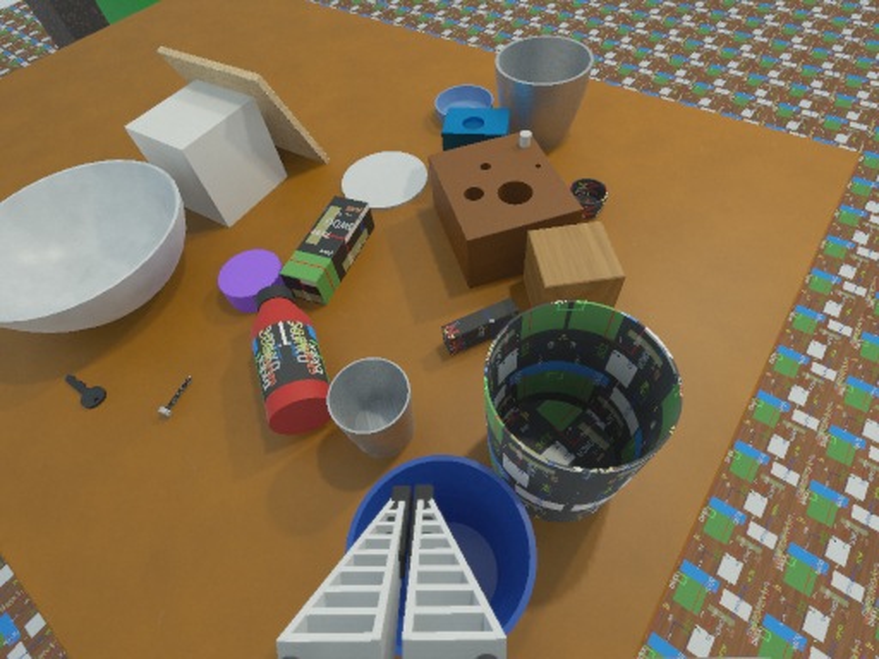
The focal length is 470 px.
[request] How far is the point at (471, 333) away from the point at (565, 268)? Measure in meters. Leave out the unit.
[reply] 0.084
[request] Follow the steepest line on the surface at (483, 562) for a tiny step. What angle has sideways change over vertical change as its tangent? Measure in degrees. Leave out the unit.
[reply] 89
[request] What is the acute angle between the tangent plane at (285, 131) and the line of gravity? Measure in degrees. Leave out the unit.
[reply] 22
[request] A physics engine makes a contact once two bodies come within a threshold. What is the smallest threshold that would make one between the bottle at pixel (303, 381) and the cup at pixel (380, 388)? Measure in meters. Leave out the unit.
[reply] 0.009
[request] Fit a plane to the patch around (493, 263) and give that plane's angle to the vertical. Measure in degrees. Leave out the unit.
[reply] 0
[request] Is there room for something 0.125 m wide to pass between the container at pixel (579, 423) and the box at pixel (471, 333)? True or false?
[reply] false
